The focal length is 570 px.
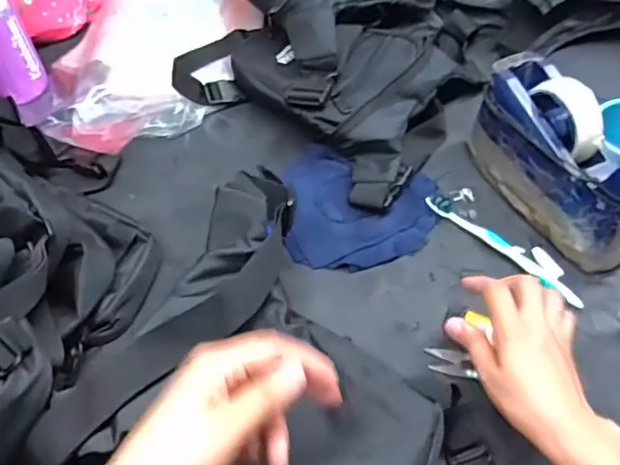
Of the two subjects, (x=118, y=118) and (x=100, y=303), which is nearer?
(x=100, y=303)

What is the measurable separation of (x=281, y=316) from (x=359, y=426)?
0.107 m

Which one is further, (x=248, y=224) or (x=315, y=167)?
(x=315, y=167)

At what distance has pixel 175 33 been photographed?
2.507ft

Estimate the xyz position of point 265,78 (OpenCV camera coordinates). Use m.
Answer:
(-0.054, -0.187, 0.693)

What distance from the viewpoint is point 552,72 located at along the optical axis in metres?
0.584

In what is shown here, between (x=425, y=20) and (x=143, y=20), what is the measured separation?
38.7 cm

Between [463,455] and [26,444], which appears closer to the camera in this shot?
[26,444]

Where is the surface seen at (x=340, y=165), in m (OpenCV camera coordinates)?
(0.034, -0.075, 0.636)

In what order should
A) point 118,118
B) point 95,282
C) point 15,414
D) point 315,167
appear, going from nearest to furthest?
point 15,414 → point 95,282 → point 315,167 → point 118,118

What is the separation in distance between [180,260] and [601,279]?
418 millimetres

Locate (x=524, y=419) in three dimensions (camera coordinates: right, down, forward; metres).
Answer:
(0.149, 0.130, 0.405)

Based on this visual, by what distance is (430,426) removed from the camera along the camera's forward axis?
1.372 ft

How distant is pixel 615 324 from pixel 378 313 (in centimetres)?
21.2

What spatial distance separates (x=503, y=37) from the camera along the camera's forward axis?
784 mm

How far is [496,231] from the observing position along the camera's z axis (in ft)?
2.000

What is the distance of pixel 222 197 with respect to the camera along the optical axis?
19.17 inches

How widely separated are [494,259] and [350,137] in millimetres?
197

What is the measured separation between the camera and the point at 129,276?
0.539m

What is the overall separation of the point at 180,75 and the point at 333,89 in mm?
194

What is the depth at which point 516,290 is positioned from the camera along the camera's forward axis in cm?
45.4

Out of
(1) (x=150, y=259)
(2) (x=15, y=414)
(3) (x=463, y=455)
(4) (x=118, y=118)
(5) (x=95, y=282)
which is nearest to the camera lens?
(2) (x=15, y=414)

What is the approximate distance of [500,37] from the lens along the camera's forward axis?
784 mm
